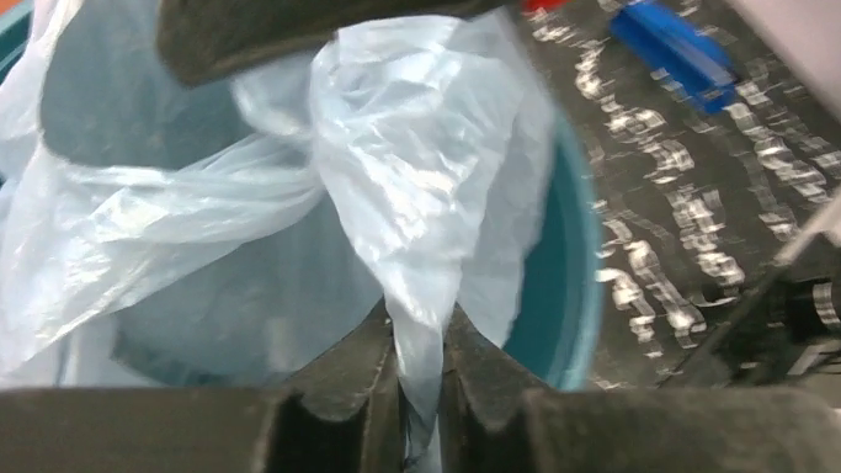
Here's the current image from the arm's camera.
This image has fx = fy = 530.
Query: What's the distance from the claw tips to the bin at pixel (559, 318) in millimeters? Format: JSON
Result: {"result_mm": 82}
